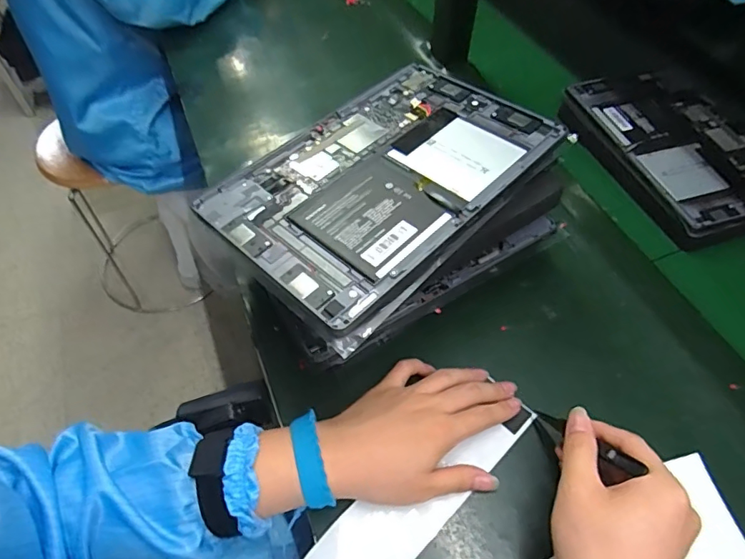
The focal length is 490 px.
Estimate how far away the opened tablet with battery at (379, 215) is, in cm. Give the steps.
Endpoints: (265, 275), (505, 99)
Actual size ≈ 23.1 cm
Size in pixels = √((505 - 265)² + (275 - 99)²) = 298 px
Distance = focal length × actual size / size in pixels = 490 × 23.1 / 298 = 38.0 cm
